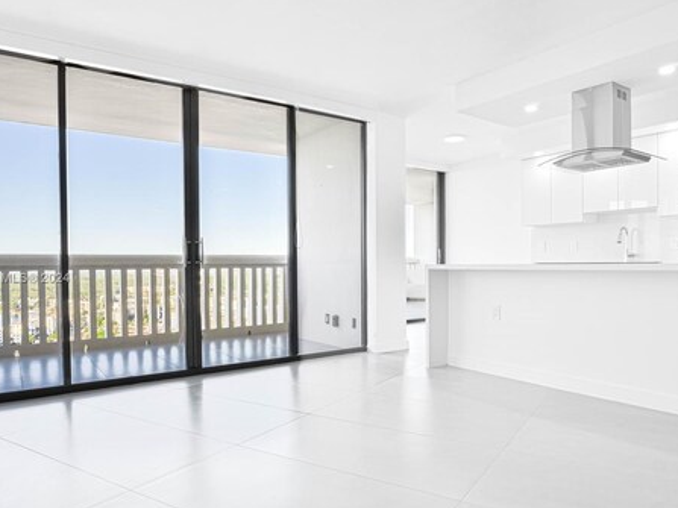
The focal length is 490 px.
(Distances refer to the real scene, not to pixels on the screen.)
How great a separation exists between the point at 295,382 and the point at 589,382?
2167 millimetres

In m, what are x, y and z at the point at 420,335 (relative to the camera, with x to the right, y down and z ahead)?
(1.07, 1.07, 6.32)

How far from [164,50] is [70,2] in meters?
0.74

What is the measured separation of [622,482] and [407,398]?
1.57 metres

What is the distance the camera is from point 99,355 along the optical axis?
433 cm

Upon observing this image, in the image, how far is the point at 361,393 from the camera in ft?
11.4

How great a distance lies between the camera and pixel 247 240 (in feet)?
15.2

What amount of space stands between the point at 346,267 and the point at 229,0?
2832 millimetres

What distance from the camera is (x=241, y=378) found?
158 inches

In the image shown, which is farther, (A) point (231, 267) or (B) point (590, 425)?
(A) point (231, 267)

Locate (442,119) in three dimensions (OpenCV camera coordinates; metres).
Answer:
(1.13, -1.46, 5.40)

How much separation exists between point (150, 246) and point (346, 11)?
2381 mm

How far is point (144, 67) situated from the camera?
3925 mm

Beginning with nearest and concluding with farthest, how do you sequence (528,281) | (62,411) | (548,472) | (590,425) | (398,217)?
(548,472)
(590,425)
(62,411)
(528,281)
(398,217)

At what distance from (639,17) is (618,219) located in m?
2.76

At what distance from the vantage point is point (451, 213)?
7.73 metres

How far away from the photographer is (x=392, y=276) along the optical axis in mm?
5266

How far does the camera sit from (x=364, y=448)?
2.40 m

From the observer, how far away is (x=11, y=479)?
2117mm

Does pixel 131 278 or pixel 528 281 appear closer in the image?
pixel 528 281

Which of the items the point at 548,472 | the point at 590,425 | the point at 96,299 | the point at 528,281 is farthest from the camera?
the point at 96,299

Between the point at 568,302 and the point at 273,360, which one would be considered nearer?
the point at 568,302

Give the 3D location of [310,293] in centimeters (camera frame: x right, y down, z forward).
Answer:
(-29, 40, 498)
